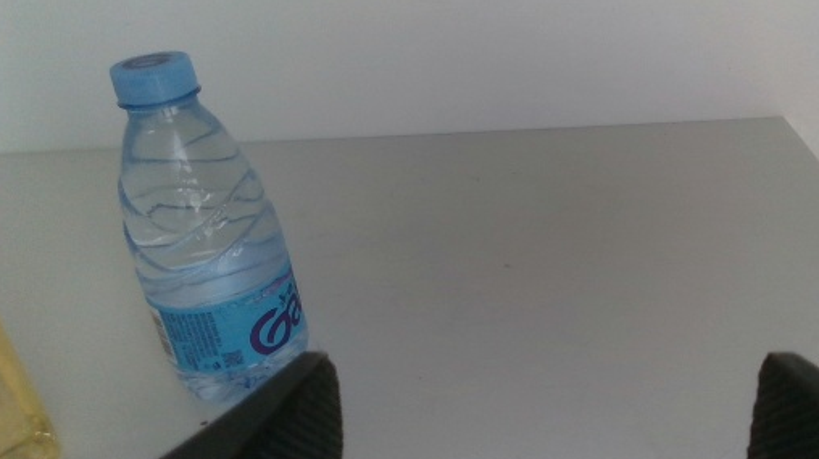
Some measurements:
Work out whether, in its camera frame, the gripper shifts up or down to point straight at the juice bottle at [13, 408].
It has to go down to point at the juice bottle at [13, 408].
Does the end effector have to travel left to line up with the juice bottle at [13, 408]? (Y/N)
Y.
